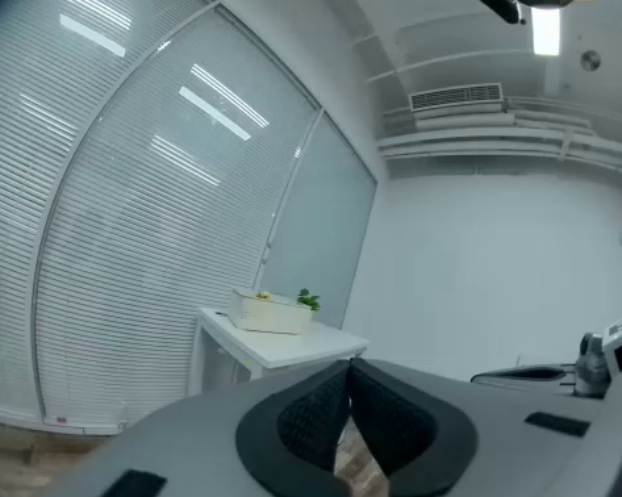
Compute the depth of the surface at (389, 258) in camera coordinates. No need to be exact. -> 2.0 meters
Camera-to-surface at (266, 362) range? No need to be exact. -> 0.5 meters
what depth is the surface at (275, 204) at
No need to be exact. -> 1.3 meters
Tell me which of the surface at (350, 321) and the surface at (264, 333) sits nearer to the lens. -> the surface at (264, 333)
the depth at the surface at (493, 201)? No need to be exact. -> 1.6 meters
